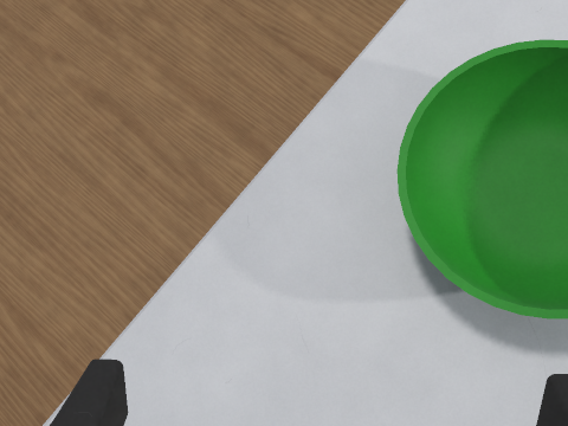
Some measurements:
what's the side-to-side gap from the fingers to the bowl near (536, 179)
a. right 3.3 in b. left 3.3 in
a
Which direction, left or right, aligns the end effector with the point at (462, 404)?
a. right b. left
a
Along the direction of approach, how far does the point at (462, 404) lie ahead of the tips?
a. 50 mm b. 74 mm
b
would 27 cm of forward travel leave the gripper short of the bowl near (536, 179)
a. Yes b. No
b
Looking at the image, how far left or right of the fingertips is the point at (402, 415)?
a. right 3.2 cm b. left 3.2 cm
a
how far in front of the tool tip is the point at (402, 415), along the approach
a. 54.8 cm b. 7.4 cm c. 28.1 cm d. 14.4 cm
b
